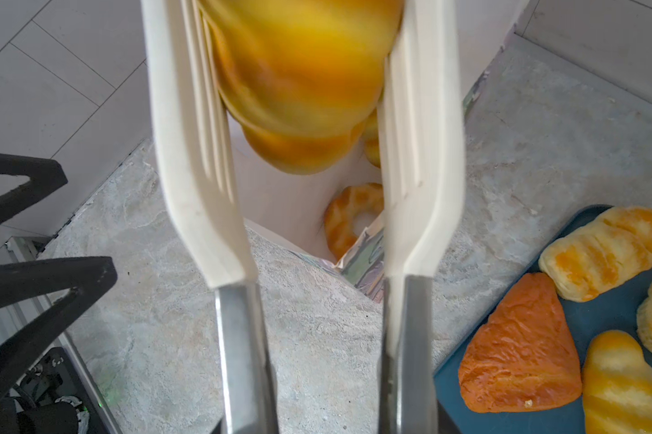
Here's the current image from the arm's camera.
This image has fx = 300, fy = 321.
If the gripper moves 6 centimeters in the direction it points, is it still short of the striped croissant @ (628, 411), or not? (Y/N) Y
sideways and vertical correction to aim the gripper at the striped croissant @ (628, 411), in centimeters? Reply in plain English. The lateral and vertical move bringing the gripper in line with the striped croissant @ (628, 411) is 26.3 centimeters right and 16.8 centimeters down.
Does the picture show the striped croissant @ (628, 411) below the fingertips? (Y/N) Y.
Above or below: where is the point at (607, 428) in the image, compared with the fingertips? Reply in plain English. The point at (607, 428) appears below the fingertips in the image.
